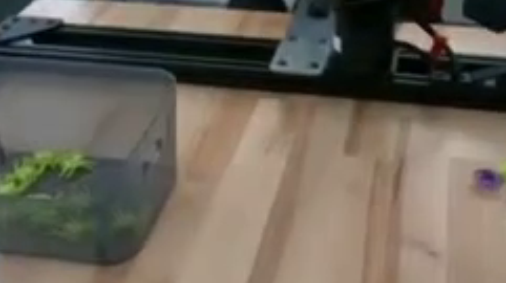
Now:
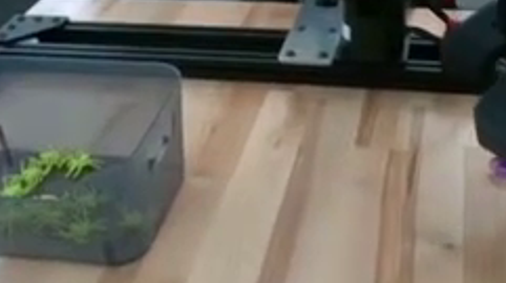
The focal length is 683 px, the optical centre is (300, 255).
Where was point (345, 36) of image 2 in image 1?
[335, 48]
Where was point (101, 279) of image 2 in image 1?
[94, 278]
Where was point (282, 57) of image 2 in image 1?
[273, 66]
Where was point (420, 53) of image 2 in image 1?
[408, 66]
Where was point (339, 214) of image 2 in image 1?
[326, 221]
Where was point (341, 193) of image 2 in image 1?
[329, 201]
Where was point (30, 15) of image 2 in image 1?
[24, 16]
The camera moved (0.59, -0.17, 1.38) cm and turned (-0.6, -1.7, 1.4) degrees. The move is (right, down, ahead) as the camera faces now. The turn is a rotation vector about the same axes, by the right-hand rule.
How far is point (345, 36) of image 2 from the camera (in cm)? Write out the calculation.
In image 1: (335, 48)
Lens distortion: small
Without the rotation = (335, 48) rotated by (0.6, 1.7, -1.4) degrees = (350, 39)
Parallax in x = 350 − 345 = 5 px, too small to triangulate
Depth by eye ≈ 63.6 cm
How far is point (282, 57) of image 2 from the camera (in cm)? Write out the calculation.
In image 1: (273, 66)
Lens distortion: small
Without the rotation = (273, 66) rotated by (0.6, 1.7, -1.4) degrees = (289, 59)
Parallax in x = 289 − 282 = 7 px, too small to triangulate
Depth by eye ≈ 62.0 cm
